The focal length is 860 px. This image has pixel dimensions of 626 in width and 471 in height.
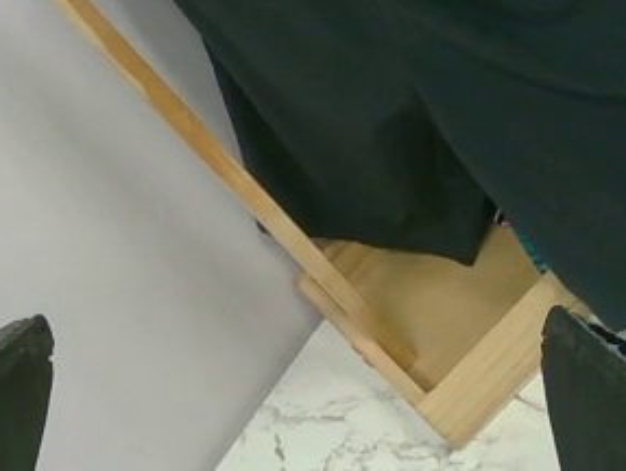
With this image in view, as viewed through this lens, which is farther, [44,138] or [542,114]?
[44,138]

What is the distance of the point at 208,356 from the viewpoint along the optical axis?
0.769m

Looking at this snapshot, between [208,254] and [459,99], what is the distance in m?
0.272

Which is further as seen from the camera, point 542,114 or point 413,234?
point 413,234

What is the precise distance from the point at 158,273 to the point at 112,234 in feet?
0.182

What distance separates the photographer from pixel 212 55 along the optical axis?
2.272ft

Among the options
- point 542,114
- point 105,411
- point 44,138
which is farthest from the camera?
point 105,411

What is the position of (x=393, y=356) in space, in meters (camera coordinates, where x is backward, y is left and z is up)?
(-0.685, -0.064, -0.097)

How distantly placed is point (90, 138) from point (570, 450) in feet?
1.930

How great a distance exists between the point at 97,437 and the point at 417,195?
33.6cm

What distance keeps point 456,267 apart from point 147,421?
11.87 inches

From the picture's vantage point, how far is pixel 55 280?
0.672 m

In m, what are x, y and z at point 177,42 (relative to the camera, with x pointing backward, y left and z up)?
(-0.699, 0.111, 0.158)

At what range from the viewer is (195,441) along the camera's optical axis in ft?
2.542

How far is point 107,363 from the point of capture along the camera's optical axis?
710 millimetres

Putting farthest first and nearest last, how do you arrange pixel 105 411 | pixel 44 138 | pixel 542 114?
pixel 105 411, pixel 44 138, pixel 542 114

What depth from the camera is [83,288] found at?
687mm

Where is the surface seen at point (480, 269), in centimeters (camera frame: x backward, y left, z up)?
(-73.1, -14.3, -2.9)

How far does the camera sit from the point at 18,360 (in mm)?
130

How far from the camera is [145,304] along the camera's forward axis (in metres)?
0.722

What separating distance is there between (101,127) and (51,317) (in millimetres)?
155

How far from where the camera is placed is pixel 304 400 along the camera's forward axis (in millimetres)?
767
